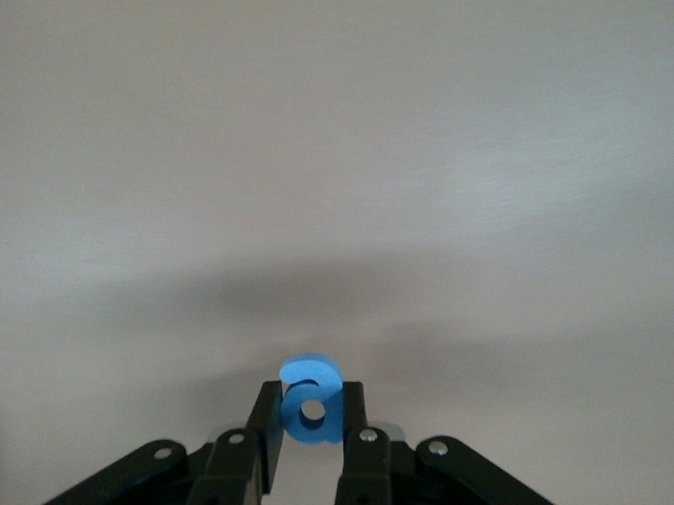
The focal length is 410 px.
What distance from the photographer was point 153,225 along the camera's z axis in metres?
0.207

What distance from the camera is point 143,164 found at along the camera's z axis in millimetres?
206

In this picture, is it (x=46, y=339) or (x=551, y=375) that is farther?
(x=46, y=339)

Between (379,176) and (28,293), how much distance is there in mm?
195

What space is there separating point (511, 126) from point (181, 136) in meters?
0.160

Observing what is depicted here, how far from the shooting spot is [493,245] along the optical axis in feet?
0.627

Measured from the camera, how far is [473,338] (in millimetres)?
194

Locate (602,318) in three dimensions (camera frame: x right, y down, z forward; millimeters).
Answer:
(123, 30, 188)

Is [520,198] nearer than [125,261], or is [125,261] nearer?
[520,198]

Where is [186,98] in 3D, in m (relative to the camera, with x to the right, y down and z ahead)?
(-0.076, -0.078, 0.203)

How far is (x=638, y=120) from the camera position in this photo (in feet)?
0.599

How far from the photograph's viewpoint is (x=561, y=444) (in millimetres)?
192

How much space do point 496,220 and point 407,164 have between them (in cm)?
4.9

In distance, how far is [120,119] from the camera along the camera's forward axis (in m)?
0.206

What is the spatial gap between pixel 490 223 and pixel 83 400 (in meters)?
0.228

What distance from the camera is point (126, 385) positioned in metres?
0.212

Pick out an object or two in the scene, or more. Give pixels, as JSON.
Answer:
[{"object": "blue letter", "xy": [311, 403]}]
